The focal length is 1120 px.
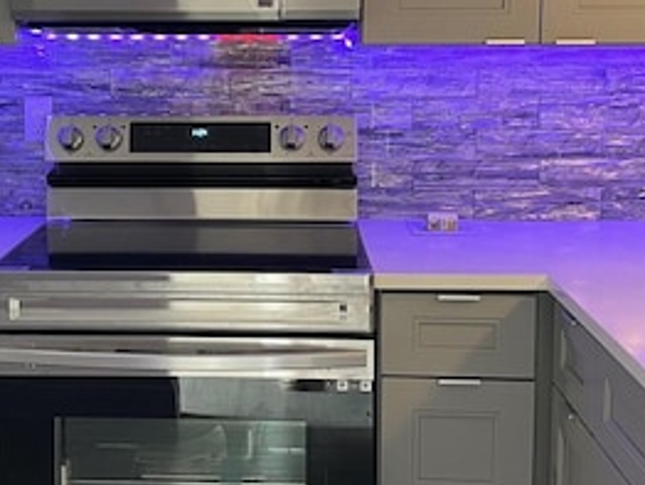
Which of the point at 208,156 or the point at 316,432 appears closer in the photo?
the point at 316,432

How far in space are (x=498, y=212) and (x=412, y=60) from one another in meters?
0.45

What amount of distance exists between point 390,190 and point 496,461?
79 centimetres

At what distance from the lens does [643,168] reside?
115 inches

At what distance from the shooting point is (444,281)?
7.57ft

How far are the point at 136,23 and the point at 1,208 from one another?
0.69 meters

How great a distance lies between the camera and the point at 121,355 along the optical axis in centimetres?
226

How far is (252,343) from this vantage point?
89.1 inches

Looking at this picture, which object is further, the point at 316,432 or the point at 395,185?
the point at 395,185

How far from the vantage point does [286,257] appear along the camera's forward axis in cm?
238

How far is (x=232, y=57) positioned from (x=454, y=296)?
892mm

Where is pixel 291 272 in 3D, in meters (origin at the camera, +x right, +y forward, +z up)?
(-0.06, 2.26, -0.06)

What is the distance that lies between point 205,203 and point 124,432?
647mm

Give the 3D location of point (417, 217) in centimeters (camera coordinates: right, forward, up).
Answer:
(24, 291, 7)

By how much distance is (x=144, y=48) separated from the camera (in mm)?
2780

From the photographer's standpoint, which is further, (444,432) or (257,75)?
(257,75)

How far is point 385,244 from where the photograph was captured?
8.44 ft

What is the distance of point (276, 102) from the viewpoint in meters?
2.83

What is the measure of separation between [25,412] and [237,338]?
47 cm

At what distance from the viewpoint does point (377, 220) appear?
9.49ft

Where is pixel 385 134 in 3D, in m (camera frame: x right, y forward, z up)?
(0.16, 2.87, 0.28)
